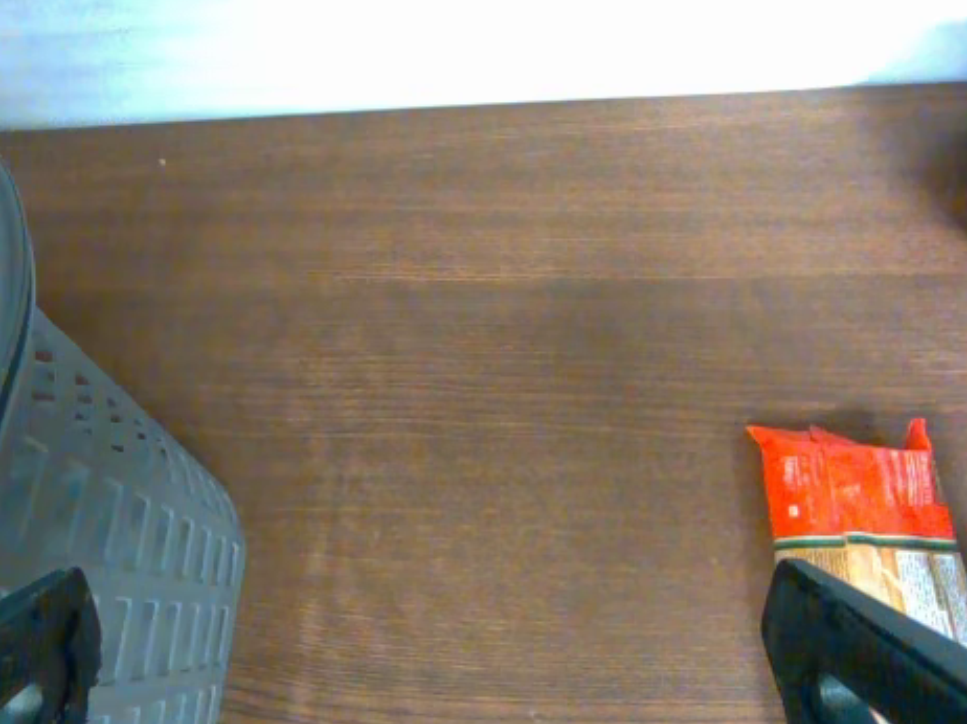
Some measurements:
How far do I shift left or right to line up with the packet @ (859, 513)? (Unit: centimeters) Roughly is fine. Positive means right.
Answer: 22
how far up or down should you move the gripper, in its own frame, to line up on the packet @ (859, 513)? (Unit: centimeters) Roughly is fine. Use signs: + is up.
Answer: -15
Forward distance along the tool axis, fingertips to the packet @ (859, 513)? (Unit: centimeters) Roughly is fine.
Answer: 21
